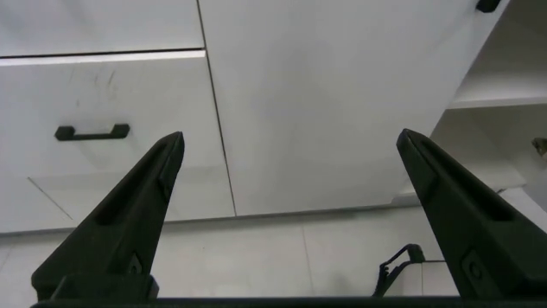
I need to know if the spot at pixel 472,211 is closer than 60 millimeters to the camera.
No.
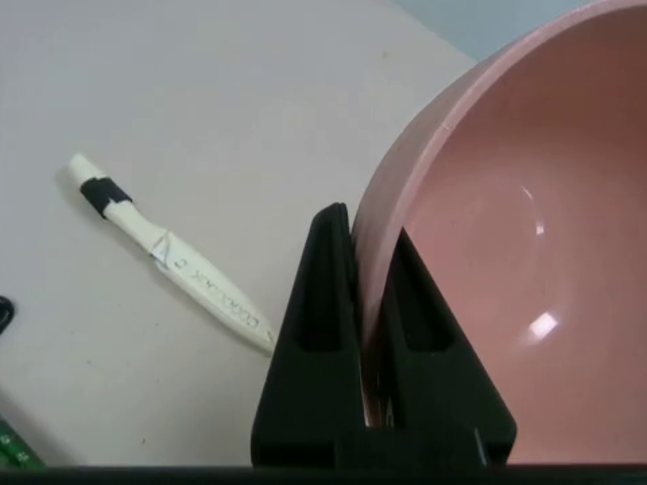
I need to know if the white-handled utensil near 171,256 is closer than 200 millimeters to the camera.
No.
